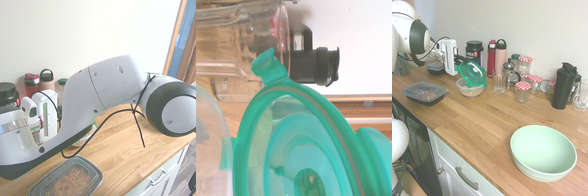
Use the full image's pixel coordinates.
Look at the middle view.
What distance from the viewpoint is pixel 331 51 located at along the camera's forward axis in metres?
0.605

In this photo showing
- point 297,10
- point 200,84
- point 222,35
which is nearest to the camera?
point 222,35

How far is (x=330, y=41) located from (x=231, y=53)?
1.622 feet

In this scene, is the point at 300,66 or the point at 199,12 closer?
the point at 199,12

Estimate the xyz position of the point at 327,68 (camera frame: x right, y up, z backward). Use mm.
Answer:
(80, 71, -589)

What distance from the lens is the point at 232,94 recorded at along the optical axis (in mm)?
473

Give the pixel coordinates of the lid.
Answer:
[306,151]

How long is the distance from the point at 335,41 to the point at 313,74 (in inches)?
6.43

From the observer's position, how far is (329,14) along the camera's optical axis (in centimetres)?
58.6

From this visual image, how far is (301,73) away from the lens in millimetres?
617

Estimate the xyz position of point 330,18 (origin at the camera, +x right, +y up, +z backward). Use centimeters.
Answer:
(8.9, 19.4, -60.4)

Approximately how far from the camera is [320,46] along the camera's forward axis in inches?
28.77

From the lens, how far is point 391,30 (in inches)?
25.85

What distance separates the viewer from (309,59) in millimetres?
599

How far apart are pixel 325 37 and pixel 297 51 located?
112 mm

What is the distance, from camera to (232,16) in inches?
9.68

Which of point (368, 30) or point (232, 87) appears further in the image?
point (368, 30)
